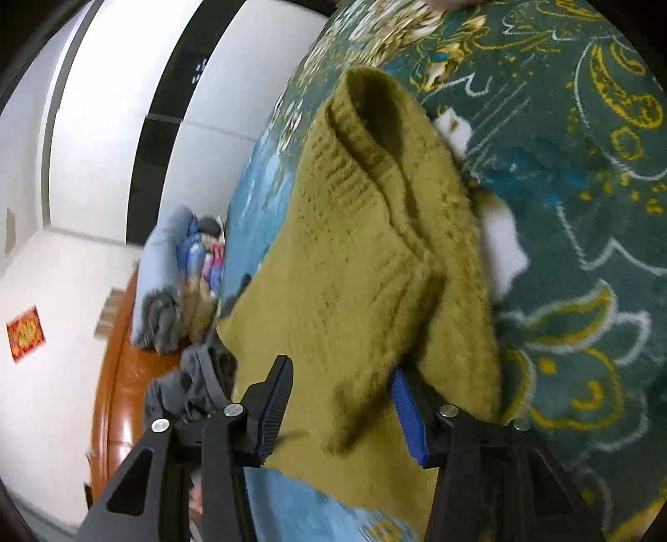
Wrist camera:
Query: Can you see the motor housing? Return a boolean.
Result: False
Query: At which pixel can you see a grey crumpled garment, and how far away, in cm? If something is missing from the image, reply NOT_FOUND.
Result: (195, 383), 46.8 centimeters
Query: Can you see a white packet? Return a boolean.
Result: False
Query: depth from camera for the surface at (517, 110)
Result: 8.4 centimeters.
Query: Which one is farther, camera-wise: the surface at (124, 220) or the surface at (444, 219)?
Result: The surface at (124, 220).
